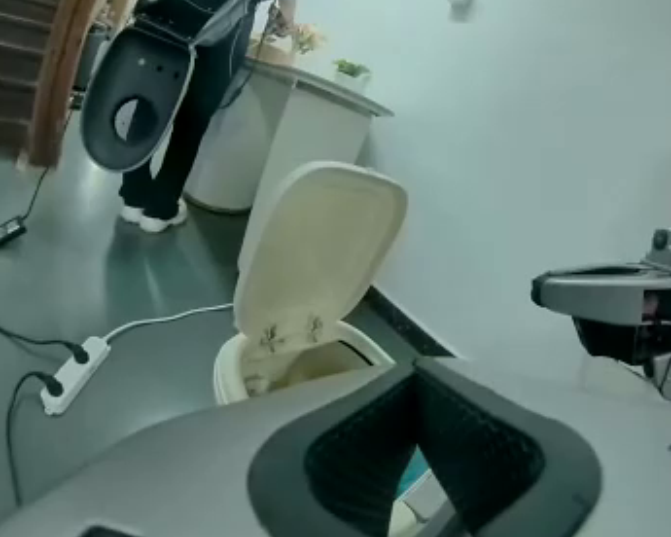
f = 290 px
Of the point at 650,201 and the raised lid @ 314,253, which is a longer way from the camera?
As for the point at 650,201 and the raised lid @ 314,253, the farther away is the point at 650,201.
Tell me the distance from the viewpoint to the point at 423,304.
The point at 423,304 appears at a camera distance of 113.1 cm.
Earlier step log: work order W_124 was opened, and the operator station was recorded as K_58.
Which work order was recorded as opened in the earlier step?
Work order W_124.
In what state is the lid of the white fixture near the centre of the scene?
The lid is open.
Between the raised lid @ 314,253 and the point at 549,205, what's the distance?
Straight-line distance, the raised lid @ 314,253 to the point at 549,205: 78.2 cm.
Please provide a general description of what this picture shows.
A robot's wrist camera views a white bin-like container or toilet with its lid raised, beside a pale wall, with a power strip on the floor, a person standing near a counter, and parts of robotic equipment in view.
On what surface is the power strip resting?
It is resting on a smooth grey-green floor.
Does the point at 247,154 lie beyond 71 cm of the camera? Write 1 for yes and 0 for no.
1
